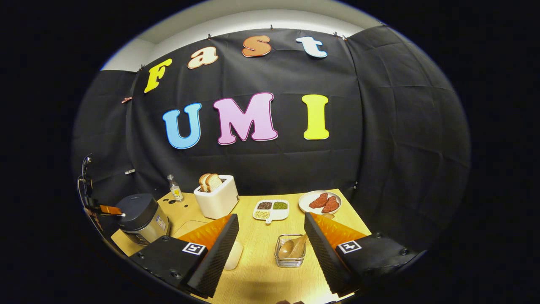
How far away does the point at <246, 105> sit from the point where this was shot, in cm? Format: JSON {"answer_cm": 71.7}
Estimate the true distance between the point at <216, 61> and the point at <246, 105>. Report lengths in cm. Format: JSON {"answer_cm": 45.1}
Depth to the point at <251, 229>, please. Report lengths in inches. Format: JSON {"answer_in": 17.7}
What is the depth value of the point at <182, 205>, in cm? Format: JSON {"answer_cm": 61.2}
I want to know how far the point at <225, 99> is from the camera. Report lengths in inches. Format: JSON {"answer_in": 27.6}
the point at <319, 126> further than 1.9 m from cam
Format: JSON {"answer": false}
